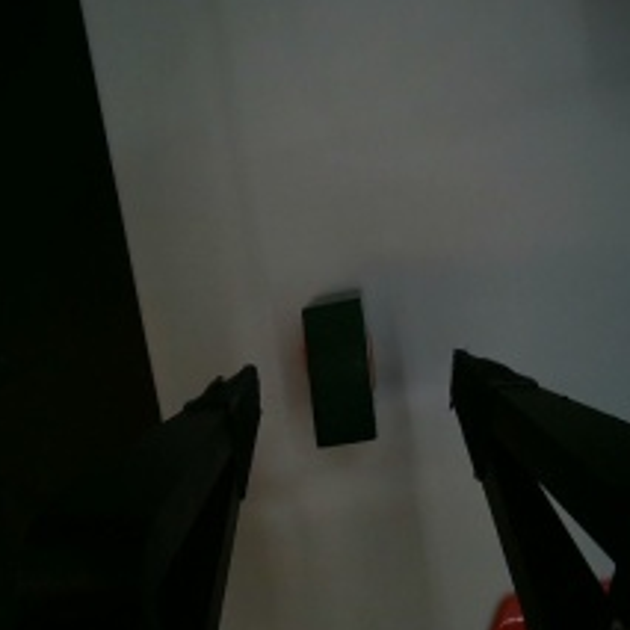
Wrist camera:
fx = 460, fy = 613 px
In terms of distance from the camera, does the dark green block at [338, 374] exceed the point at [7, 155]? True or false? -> False
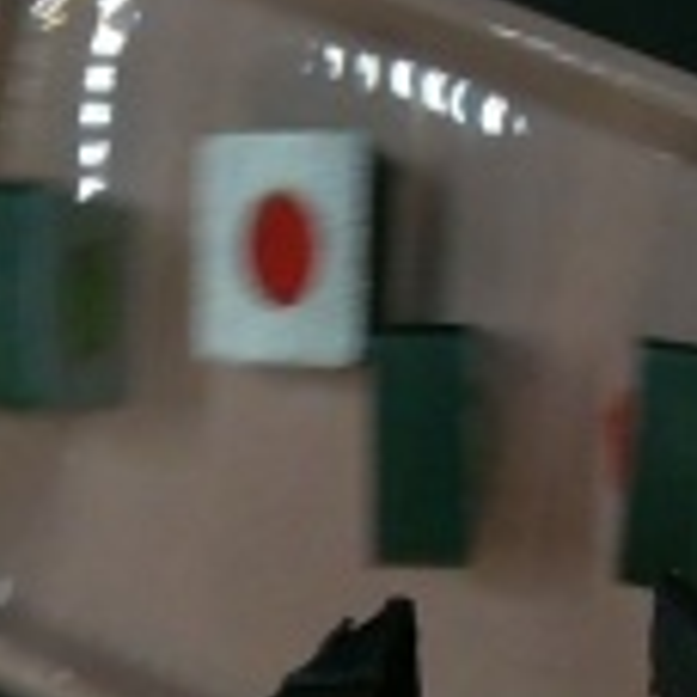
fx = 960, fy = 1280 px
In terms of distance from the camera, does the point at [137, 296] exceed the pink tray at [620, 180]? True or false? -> True
